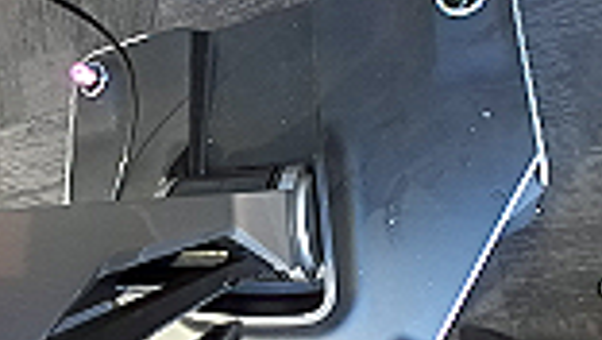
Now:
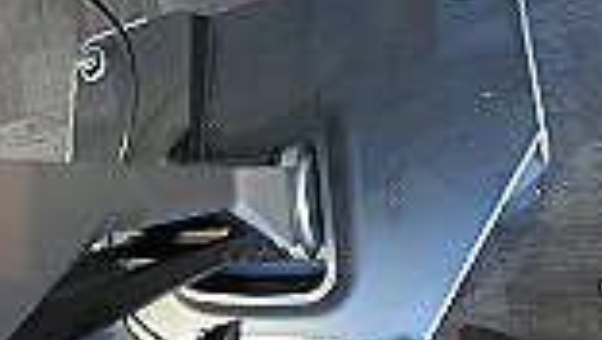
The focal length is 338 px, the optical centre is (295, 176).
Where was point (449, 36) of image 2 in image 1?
[448, 56]
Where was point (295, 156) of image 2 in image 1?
[294, 177]
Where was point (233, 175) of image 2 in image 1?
[232, 202]
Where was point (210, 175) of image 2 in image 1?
[211, 206]
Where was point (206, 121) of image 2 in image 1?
[206, 137]
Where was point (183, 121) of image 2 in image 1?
[183, 137]
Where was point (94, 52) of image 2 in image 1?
[94, 67]
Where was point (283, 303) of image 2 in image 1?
[283, 322]
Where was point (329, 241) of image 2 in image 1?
[329, 260]
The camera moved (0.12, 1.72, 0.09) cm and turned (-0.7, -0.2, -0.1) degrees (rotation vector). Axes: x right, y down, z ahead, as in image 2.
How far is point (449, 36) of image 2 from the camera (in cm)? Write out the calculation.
Match in image 1: (448, 56)
Lens distortion: small
Corrected for the turn = (448, 56) rotated by (0.7, 0.2, 0.1) degrees = (450, 51)
Parallax in y = 51 - 36 = 15 px
Pixels from centre = 51 - 176 = -125 px
Depth = (focal length × move down - pixels from centre × move ahead) / parallax = (338 × 1.72 - (-125) × 0.09) / 15 = (581.36 - (-11.25)) / 15 = 592.61 / 15 = 39.5 cm
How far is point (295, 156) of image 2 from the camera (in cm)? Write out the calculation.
Match in image 1: (294, 177)
Lens distortion: small
Corrected for the turn = (294, 177) rotated by (0.7, 0.2, 0.1) degrees = (295, 173)
Parallax in y = 173 - 156 = 17 px
Pixels from centre = 173 - 176 = -3 px
Depth = (focal length × move down - pixels from centre × move ahead) / parallax = (338 × 1.72 - (-3) × 0.09) / 17 = (581.36 - (-0.27)) / 17 = 581.63 / 17 = 34.2 cm
